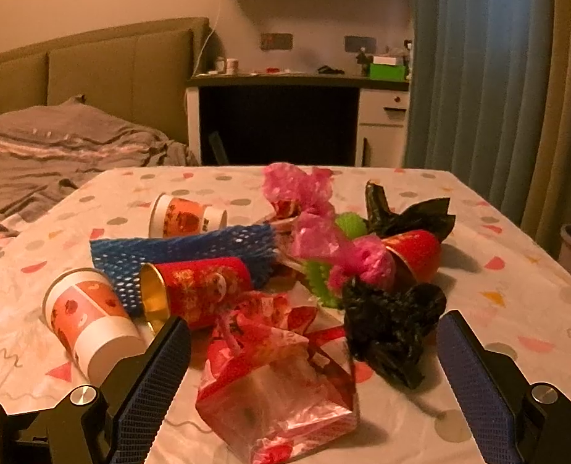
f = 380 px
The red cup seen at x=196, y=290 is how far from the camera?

~11.3 in.

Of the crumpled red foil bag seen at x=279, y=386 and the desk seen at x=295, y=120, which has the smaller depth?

The crumpled red foil bag.

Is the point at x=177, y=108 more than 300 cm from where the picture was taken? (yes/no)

No.

